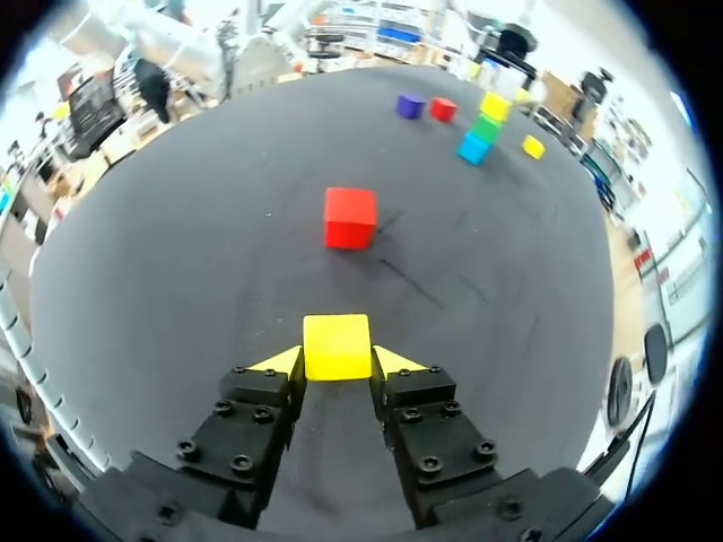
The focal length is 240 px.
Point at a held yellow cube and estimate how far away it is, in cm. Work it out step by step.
Pixel: (337, 347)
Opposite edges: (303, 348), (371, 346)
Size in the image = √((371 − 303)² + (348 − 346)²) = 68 px
Real size ≈ 3.0 cm
Distance from the camera = focal length × real size ÷ size in the image = 240 × 3.0 ÷ 68 = 10.6 cm
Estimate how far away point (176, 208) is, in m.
0.17
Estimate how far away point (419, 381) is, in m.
0.07
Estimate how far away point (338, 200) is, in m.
0.15
